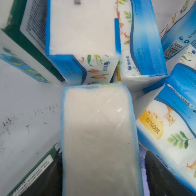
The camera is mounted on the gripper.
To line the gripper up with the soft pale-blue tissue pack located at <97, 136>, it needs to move 6 millimeters to the left.
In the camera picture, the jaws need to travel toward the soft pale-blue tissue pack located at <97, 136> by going up.
